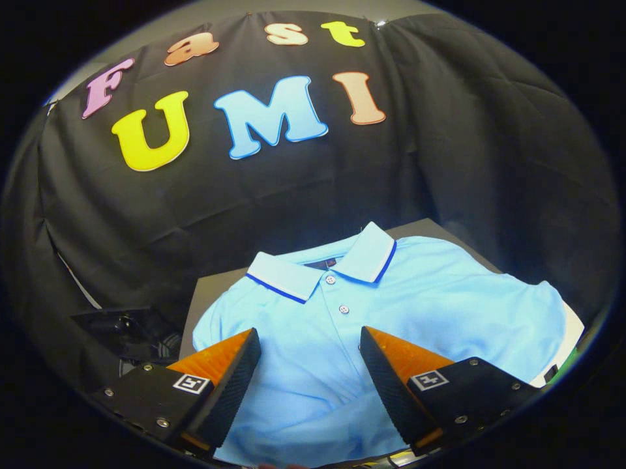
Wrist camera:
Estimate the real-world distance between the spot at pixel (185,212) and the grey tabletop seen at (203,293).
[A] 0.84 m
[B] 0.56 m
[B]
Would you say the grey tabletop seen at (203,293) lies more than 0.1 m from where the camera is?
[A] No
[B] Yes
[B]
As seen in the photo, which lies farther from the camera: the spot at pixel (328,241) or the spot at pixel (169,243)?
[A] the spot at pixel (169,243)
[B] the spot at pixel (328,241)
[B]
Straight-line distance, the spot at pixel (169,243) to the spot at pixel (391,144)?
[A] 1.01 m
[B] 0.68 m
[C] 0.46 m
[A]
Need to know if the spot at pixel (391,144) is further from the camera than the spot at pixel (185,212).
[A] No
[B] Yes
[B]
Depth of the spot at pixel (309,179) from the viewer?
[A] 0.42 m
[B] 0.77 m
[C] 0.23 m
[B]
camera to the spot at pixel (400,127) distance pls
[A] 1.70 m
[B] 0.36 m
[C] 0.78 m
[C]
